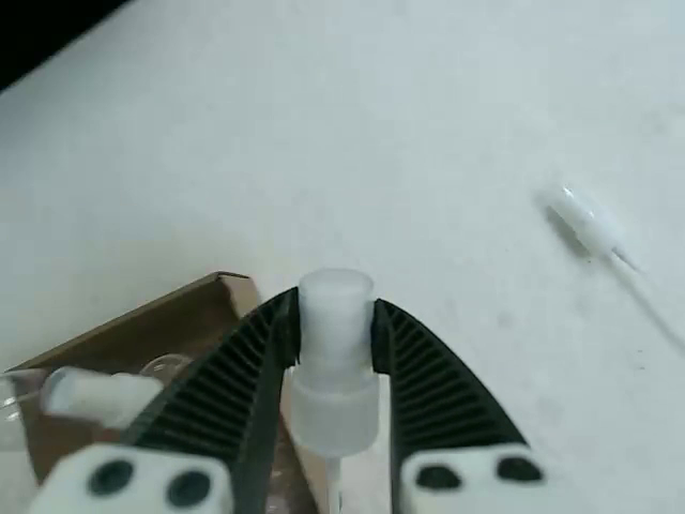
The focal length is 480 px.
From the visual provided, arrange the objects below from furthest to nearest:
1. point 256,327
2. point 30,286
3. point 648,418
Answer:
point 30,286 > point 648,418 > point 256,327

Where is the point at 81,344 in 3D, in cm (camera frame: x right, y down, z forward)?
(-15.5, 5.7, 29.8)

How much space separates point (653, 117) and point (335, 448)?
0.899ft

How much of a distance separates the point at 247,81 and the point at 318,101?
55 millimetres

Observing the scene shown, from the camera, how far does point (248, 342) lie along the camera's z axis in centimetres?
11.4

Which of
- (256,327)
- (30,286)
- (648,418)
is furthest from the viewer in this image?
(30,286)

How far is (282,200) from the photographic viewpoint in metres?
0.332

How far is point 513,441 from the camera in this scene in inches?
3.35

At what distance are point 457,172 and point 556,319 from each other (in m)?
0.106

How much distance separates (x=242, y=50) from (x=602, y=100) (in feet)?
0.783

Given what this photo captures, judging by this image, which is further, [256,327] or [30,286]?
[30,286]

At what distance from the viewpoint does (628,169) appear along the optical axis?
0.287 meters

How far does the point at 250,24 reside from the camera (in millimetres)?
347

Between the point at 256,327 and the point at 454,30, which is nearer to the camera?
the point at 256,327

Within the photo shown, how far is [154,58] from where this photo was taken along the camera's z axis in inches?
14.26

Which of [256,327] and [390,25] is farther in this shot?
[390,25]

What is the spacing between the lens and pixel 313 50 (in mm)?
337

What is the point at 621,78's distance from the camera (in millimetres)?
293

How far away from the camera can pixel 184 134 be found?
1.164 ft

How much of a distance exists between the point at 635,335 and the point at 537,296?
5.6 cm

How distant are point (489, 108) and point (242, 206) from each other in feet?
0.576

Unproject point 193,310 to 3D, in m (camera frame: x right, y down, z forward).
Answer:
(-0.095, 0.039, 0.322)

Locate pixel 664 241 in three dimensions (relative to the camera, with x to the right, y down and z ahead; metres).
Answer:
(0.187, -0.006, 0.278)
